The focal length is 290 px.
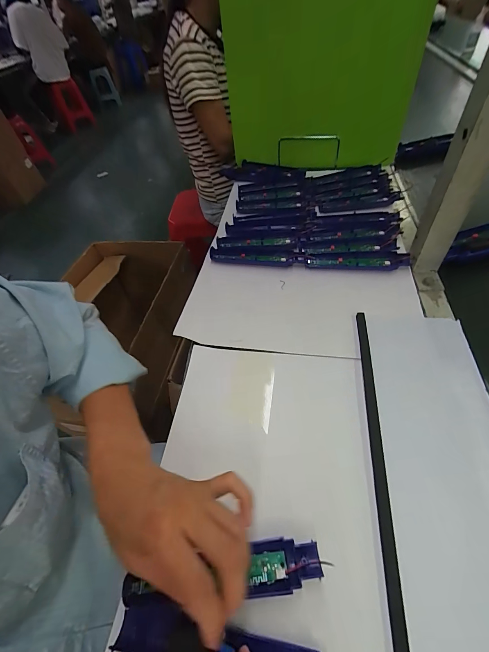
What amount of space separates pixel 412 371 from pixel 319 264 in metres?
0.238

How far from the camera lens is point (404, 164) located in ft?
2.692

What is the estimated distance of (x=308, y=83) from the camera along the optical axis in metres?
0.620

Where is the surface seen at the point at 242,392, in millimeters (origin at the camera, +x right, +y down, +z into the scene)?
(-3, 111, 478)

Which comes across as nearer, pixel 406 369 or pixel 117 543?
pixel 117 543

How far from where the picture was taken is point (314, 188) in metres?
0.685

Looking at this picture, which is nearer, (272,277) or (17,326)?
(17,326)

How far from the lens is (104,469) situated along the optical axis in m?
0.251

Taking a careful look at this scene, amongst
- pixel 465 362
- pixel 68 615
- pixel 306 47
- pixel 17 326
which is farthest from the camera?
pixel 306 47

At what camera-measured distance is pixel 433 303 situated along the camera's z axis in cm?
45.6

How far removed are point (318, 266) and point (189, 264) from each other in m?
0.608

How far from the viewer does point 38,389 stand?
0.286 metres

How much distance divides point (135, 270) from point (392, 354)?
40.45 inches

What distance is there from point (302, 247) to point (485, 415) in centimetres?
36.9

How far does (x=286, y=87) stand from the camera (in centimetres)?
61.7

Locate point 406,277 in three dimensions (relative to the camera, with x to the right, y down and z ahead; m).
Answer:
(0.266, -0.081, 0.476)

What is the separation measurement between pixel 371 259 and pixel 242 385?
0.314 m

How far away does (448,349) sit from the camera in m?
0.391

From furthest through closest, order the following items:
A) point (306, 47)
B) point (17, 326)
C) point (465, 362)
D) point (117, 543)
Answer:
point (306, 47), point (465, 362), point (17, 326), point (117, 543)

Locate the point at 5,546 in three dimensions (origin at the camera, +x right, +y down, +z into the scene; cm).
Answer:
(-18.9, 17.4, 22.8)

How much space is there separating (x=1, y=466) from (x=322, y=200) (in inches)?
26.84

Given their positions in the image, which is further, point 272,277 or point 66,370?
point 272,277

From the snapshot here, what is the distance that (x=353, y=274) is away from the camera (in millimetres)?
495
